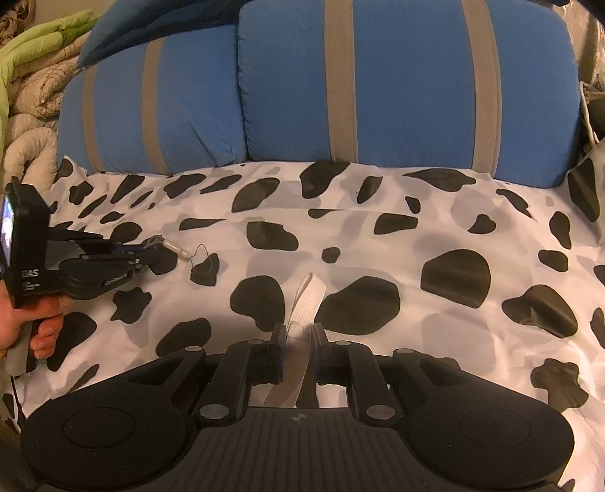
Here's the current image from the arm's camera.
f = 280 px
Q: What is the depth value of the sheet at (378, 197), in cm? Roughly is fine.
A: Close to 36 cm.
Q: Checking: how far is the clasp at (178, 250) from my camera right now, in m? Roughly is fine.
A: About 0.34 m from the camera.
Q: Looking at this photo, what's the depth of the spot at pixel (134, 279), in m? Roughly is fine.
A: Estimated at 0.33 m.
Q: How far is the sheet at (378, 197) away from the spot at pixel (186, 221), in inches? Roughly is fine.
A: They're about 11 in apart.
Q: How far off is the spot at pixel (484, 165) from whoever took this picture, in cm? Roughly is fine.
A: The spot at pixel (484, 165) sits about 34 cm away.
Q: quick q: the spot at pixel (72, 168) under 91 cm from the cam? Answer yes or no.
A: yes
